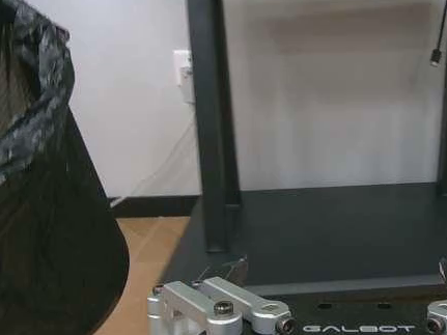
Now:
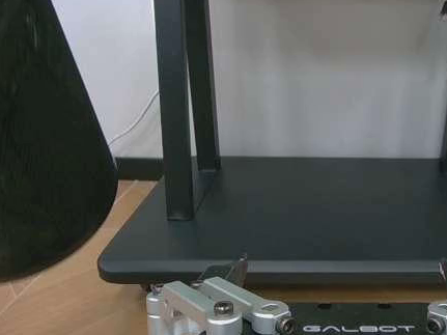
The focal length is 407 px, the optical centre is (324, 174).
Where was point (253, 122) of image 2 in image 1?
[268, 159]
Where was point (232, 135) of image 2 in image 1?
[252, 171]
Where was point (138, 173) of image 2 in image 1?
[161, 211]
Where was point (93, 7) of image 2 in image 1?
[124, 66]
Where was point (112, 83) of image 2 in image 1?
[140, 131]
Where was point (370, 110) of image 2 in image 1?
[372, 143]
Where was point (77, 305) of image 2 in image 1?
[135, 331]
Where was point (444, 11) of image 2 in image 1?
[433, 59]
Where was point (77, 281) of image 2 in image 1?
[130, 311]
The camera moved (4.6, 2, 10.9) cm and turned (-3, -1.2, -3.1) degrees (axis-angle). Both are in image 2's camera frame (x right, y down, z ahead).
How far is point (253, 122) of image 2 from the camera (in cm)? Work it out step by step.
Match in image 1: (268, 159)
Lens distortion: small
Without the rotation = (268, 159) rotated by (3, 1.2, 3.1) degrees = (278, 135)
Shift in x = 278 - 253 = 25 px
Pixels from centre = 278 - 324 = -46 px
Depth = (focal length * move right - pixels from centre * move ahead) / shift = (407 * 4.6 - (-46) * 10.9) / 25 = (1872.2 - (-501.4)) / 25 = 2373.6 / 25 = 94.9 cm
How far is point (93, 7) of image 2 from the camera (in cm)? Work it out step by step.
Match in image 1: (124, 66)
Lens distortion: small
Without the rotation = (124, 66) rotated by (3, 1.2, 3.1) degrees = (138, 33)
Shift in x = 138 - 93 = 45 px
Pixels from centre = 138 - 324 = -186 px
Depth = (focal length * move right - pixels from centre * move ahead) / shift = (407 * 4.6 - (-186) * 10.9) / 45 = (1872.2 - (-2027.4)) / 45 = 3899.6 / 45 = 86.7 cm
